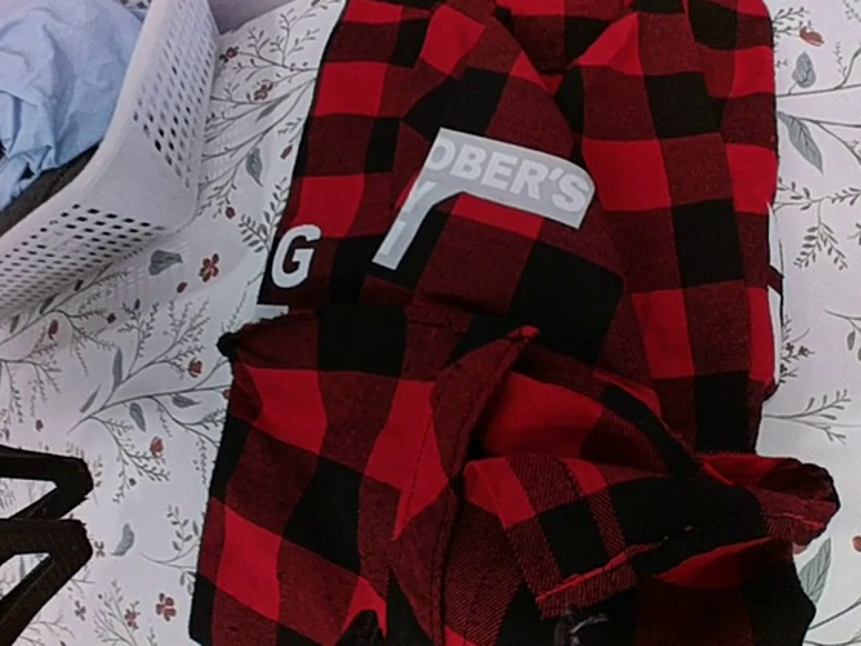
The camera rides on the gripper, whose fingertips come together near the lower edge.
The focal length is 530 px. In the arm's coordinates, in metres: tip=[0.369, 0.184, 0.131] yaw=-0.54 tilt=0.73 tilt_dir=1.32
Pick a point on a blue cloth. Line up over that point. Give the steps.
Blue cloth: pixel (46, 71)
Where the gripper would land: (509, 588)
Gap right in the picture ~ -0.290 m
Gap up in the picture ~ 0.283 m
Picture right, in the arm's axes = (cos(yaw), sin(yaw)) = (cos(-0.54), sin(-0.54)) = (0.858, -0.514)
Picture up, in the arm's axes = (-sin(yaw), cos(yaw)) = (0.514, 0.858)
Move = gap right * picture right + gap up * picture up = -0.290 * (0.858, -0.514) + 0.283 * (0.514, 0.858) = (-0.103, 0.392) m
New position = tip + move = (0.369, 0.184) + (-0.103, 0.392) = (0.266, 0.576) m
Distance to move = sqrt((-0.103)**2 + 0.392**2) = 0.405 m
Lined up before the move (within 0.02 m)? 0.405 >= 0.02, so no
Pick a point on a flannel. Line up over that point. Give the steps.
Flannel: pixel (494, 411)
Where the gripper would land: (509, 588)
Gap right in the picture ~ -0.004 m
Gap up in the picture ~ 0.052 m
Picture right, in the arm's axes = (cos(yaw), sin(yaw)) = (cos(-0.54), sin(-0.54)) = (0.858, -0.514)
Picture up, in the arm's axes = (-sin(yaw), cos(yaw)) = (0.514, 0.858)
Move = gap right * picture right + gap up * picture up = -0.004 * (0.858, -0.514) + 0.052 * (0.514, 0.858) = (0.023, 0.047) m
New position = tip + move = (0.369, 0.184) + (0.023, 0.047) = (0.392, 0.231) m
Distance to move = sqrt(0.023**2 + 0.047**2) = 0.052 m
Lined up before the move (within 0.02 m)? 0.052 >= 0.02, so no
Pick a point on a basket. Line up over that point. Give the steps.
Basket: pixel (136, 194)
Where the gripper would land: (509, 588)
Gap right in the picture ~ -0.191 m
Gap up in the picture ~ 0.176 m
Picture right, in the arm's axes = (cos(yaw), sin(yaw)) = (cos(-0.54), sin(-0.54)) = (0.858, -0.514)
Picture up, in the arm's axes = (-sin(yaw), cos(yaw)) = (0.514, 0.858)
Move = gap right * picture right + gap up * picture up = -0.191 * (0.858, -0.514) + 0.176 * (0.514, 0.858) = (-0.073, 0.249) m
New position = tip + move = (0.369, 0.184) + (-0.073, 0.249) = (0.296, 0.433) m
Distance to move = sqrt((-0.073)**2 + 0.249**2) = 0.259 m
Lined up before the move (within 0.02 m)? 0.259 >= 0.02, so no
